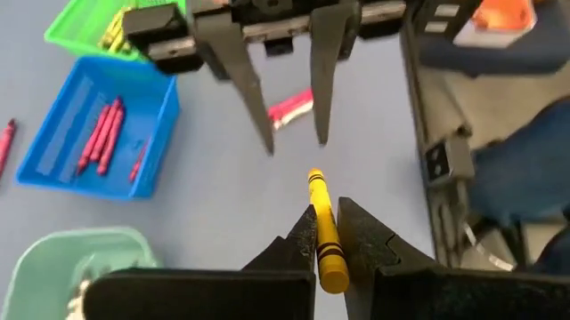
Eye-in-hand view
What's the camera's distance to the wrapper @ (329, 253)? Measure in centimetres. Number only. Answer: 7.7
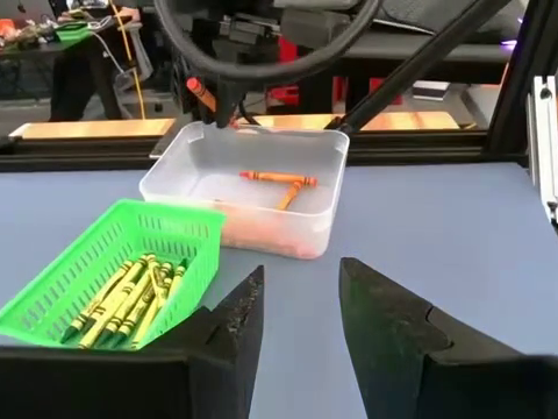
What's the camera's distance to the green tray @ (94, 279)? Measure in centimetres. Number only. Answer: 31.2
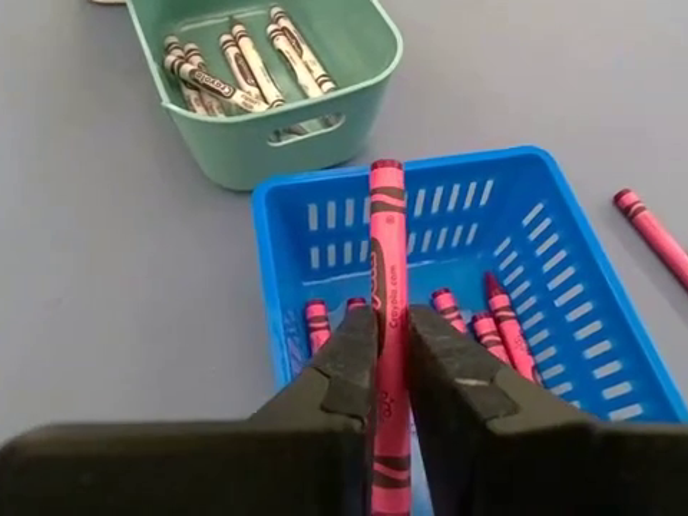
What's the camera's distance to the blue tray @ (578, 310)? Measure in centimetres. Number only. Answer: 16.4
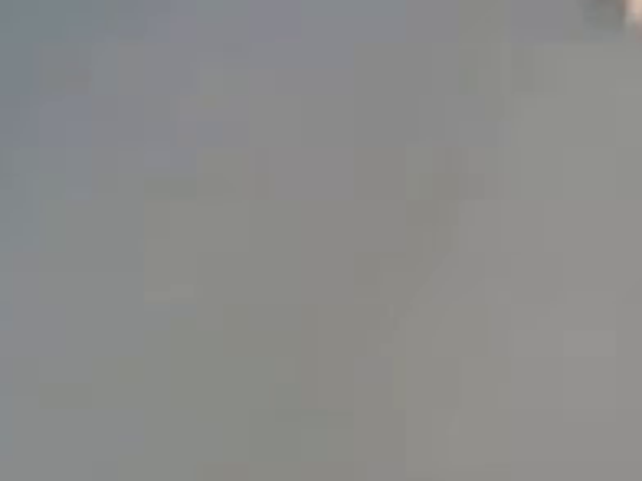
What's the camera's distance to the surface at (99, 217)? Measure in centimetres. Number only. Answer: 15.8
